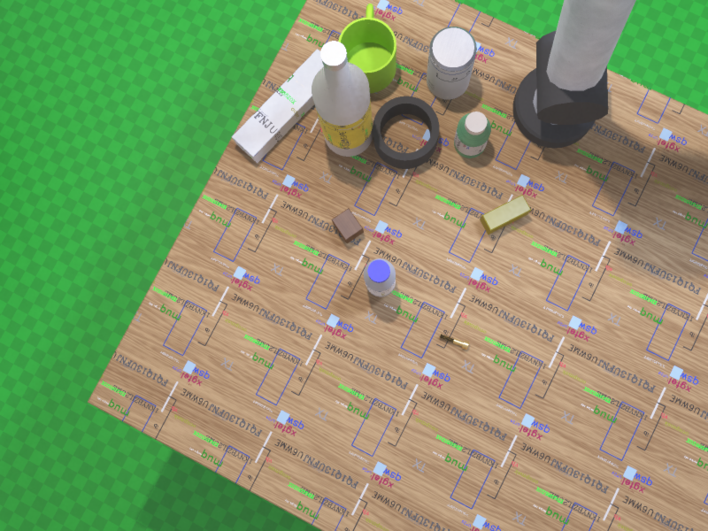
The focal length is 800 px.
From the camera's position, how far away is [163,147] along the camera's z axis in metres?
1.895

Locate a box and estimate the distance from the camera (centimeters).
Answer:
(280, 111), 120.1 centimeters

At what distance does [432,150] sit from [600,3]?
414mm

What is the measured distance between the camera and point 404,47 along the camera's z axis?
1.243 metres

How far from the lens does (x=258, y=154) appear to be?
1205mm

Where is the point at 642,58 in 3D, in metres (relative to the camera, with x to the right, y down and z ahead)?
(0.675, -0.483, 1.865)

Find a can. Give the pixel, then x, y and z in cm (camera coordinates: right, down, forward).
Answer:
(450, 62), at (13.5, -28.2, 110.9)

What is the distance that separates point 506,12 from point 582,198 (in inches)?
33.99

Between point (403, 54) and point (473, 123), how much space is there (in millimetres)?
201

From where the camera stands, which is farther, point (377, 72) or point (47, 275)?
point (47, 275)

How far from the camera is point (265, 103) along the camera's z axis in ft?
3.950

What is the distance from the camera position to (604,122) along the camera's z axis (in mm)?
1210

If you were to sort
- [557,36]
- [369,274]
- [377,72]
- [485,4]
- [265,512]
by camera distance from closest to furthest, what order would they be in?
[557,36], [369,274], [377,72], [265,512], [485,4]

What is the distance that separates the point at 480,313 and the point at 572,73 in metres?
0.371

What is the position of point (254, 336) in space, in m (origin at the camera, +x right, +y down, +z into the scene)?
(-0.149, 0.106, 1.191)

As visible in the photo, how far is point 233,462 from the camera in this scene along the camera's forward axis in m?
1.166

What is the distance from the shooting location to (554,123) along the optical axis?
1.123 meters

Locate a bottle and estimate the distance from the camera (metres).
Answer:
(380, 277), 1.069 metres

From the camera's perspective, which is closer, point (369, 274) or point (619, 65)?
point (369, 274)

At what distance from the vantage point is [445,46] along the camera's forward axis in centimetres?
111.2
